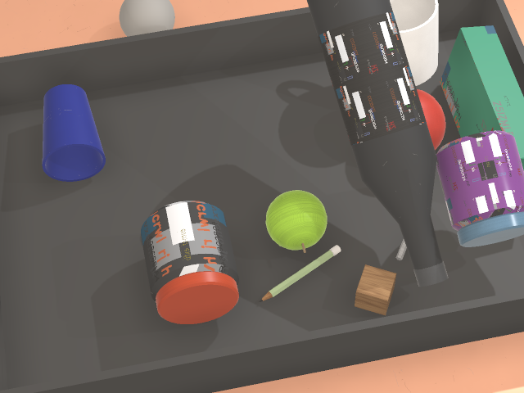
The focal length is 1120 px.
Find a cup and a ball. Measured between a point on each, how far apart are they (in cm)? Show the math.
Cup: at (69, 130), depth ≈ 117.2 cm
Ball: at (146, 16), depth ≈ 127.2 cm
Gap in the image plane ≈ 15.2 cm
Depth gap = 127.2 - 117.2 = 10.0 cm
Total distance = √(gap in the image plane² + depth gap²) = √(15.2² + 10.0²) = 18.2 cm
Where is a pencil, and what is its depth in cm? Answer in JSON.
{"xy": [301, 273], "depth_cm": 113.8}
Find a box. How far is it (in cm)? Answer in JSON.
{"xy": [483, 86], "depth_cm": 116.0}
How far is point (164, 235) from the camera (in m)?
1.079
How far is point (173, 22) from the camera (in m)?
1.298
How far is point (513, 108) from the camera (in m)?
1.146
